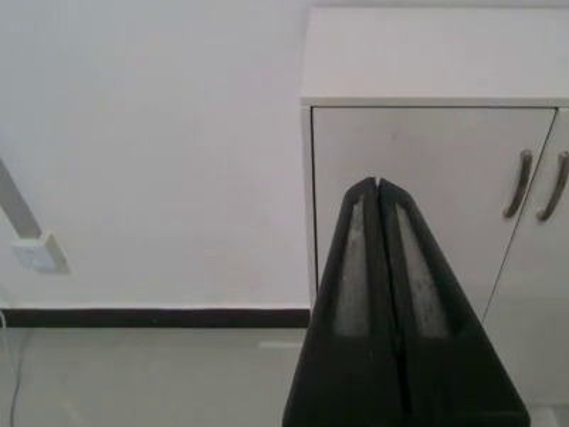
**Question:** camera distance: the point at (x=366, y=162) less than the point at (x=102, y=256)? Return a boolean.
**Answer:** True

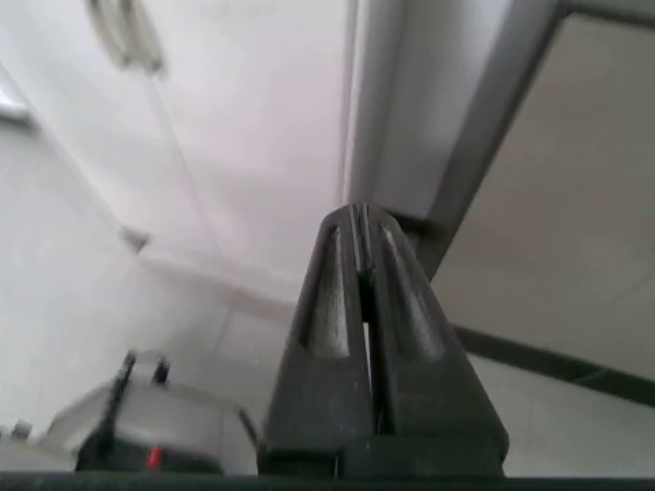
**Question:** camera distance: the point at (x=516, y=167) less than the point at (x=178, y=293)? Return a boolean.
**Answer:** True

